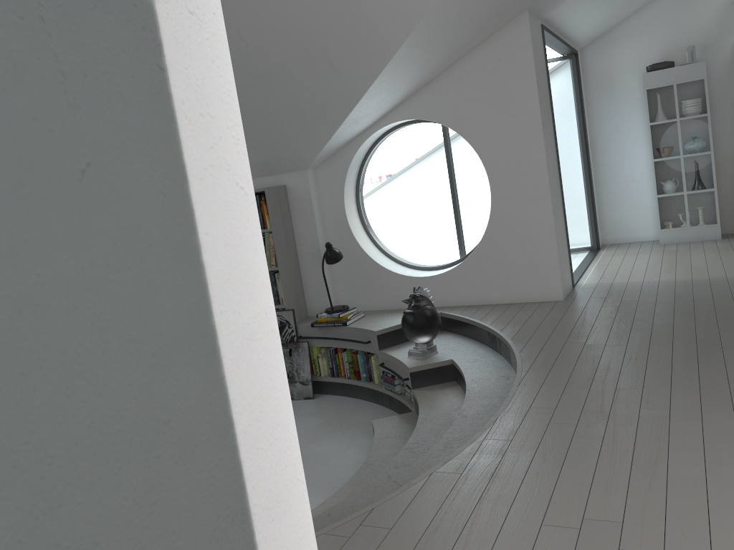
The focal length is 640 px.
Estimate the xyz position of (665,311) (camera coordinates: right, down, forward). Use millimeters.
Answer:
(2178, 408, 4635)

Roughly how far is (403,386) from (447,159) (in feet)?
62.3

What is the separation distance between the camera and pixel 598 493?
7.76 ft

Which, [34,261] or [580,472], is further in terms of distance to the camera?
[580,472]

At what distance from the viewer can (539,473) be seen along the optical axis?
102 inches

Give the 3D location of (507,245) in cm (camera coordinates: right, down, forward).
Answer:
(124, -9, 560)

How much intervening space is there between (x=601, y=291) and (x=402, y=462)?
9.31ft

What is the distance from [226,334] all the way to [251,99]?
14.9 feet

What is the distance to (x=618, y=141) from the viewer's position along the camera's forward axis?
7839mm

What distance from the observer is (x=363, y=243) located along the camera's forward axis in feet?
20.7

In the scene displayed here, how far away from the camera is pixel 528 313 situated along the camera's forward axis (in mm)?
5223

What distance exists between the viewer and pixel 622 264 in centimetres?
665

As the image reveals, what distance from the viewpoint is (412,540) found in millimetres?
2256

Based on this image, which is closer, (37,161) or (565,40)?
(37,161)

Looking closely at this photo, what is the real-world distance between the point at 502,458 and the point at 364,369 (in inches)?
121

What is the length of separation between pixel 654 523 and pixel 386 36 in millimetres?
3403

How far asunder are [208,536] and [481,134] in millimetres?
4985

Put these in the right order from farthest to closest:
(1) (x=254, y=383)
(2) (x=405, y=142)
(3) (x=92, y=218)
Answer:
1. (2) (x=405, y=142)
2. (1) (x=254, y=383)
3. (3) (x=92, y=218)

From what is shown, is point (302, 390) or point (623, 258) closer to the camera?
point (302, 390)

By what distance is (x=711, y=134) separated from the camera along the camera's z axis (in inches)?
278

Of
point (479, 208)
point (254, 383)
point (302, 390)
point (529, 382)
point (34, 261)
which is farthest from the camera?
point (479, 208)

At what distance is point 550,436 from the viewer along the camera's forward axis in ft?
9.53

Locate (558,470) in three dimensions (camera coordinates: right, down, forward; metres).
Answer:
(0.78, 0.87, 2.58)
